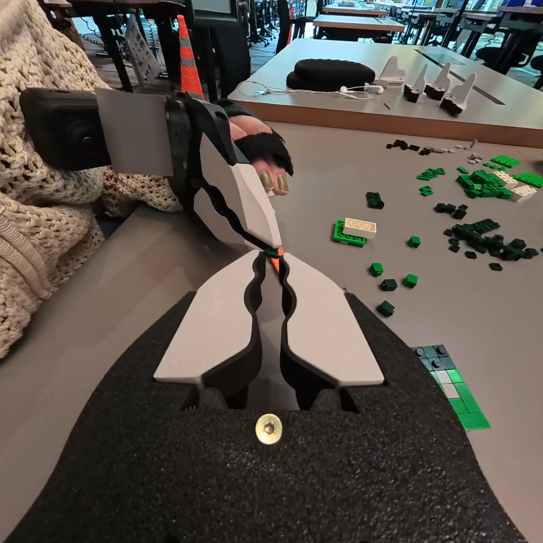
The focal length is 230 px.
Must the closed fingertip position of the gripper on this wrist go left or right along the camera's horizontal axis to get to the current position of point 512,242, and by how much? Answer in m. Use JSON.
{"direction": "right", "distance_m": 0.263}

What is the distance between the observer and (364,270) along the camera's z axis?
223mm

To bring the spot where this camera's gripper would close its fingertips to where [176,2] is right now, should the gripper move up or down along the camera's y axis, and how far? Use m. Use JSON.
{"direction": "up", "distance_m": 2.827}

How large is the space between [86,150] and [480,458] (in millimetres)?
313

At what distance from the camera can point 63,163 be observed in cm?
14.9

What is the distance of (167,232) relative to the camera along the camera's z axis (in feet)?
0.821

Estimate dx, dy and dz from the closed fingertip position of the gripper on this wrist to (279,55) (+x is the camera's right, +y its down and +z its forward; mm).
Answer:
(28, -767, 678)

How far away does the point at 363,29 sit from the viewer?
194.0 cm

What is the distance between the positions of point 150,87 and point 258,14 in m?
3.409

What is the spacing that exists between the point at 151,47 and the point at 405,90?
14.676 ft

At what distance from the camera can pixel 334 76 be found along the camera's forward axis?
19.92 inches

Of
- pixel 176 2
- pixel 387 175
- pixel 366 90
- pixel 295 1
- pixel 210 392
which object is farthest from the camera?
pixel 295 1

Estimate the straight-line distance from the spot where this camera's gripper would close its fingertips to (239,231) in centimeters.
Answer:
3.0

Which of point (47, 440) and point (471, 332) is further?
point (471, 332)

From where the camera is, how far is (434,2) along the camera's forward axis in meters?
4.247

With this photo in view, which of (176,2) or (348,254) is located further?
(176,2)

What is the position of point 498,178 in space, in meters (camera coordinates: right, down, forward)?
(0.330, -0.134, 0.331)

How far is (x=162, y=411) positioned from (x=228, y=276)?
5.7cm

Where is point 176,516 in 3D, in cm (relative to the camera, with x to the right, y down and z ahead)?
(-1.6, 4.1, 3.8)

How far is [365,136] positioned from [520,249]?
319 millimetres

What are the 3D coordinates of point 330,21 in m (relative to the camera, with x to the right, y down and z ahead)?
(0.490, -2.083, 1.901)

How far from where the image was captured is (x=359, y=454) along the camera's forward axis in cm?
4.6

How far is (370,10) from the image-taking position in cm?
254.1

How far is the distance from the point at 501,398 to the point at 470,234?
17.0cm

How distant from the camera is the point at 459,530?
3.8 centimetres

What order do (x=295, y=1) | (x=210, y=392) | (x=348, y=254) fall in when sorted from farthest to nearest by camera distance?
1. (x=295, y=1)
2. (x=348, y=254)
3. (x=210, y=392)

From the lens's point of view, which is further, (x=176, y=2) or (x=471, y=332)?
(x=176, y=2)
